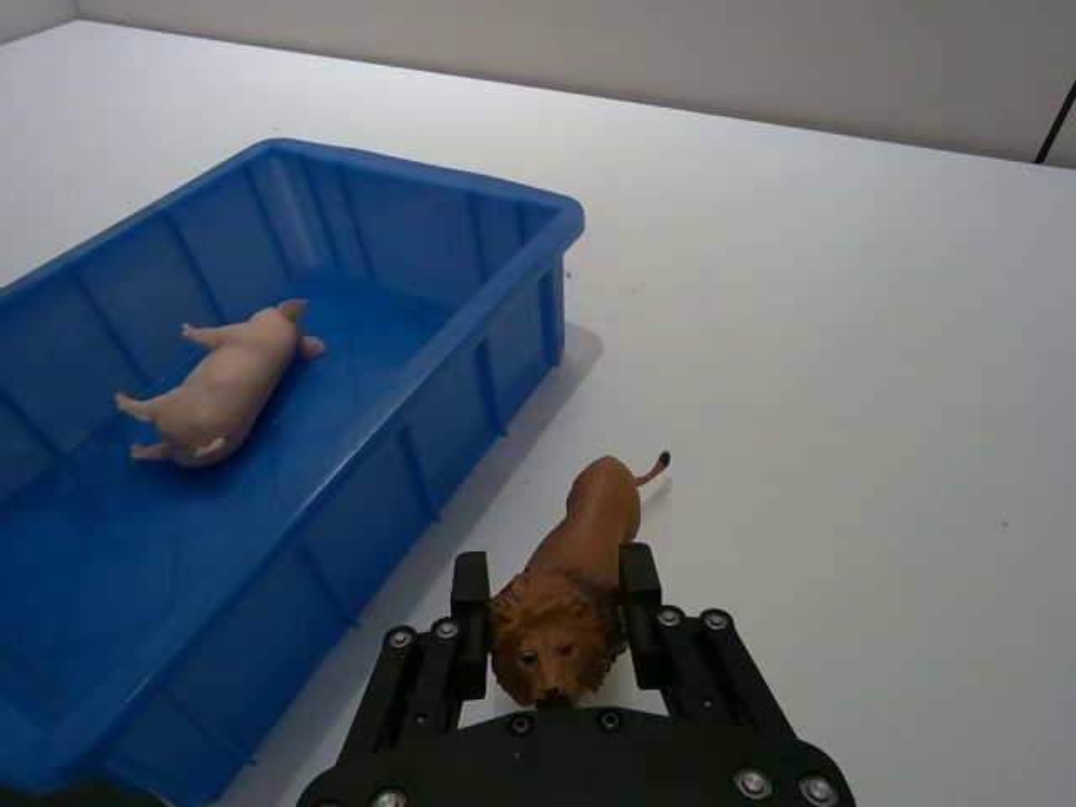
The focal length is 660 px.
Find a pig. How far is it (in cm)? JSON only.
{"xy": [221, 389], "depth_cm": 25.9}
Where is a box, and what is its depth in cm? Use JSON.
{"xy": [490, 363], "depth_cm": 24.1}
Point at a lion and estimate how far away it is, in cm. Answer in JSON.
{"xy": [572, 589], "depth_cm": 16.2}
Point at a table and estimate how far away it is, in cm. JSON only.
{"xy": [841, 335], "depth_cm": 30.5}
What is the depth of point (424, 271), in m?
0.323
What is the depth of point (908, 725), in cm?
18.9
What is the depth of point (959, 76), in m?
0.393
